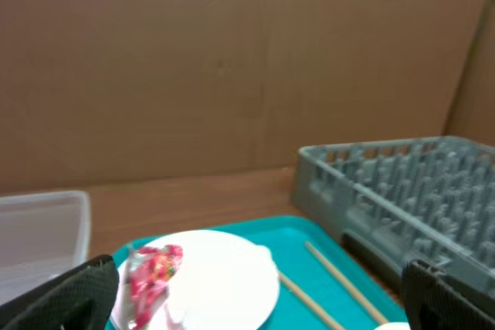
**Lateral offset, tool tip to the pale plate near (225, 285)?
[1] 4.3cm to the left
[2] 4.3cm to the right**
[1] 4.3cm to the left

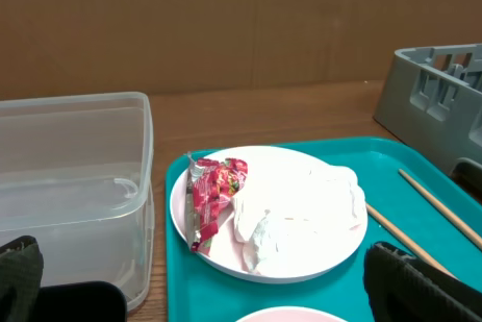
**Lateral offset, tool tip to the pale plate near (270, 155)?
[1] 7.6cm to the left
[2] 7.6cm to the right**
[2] 7.6cm to the right

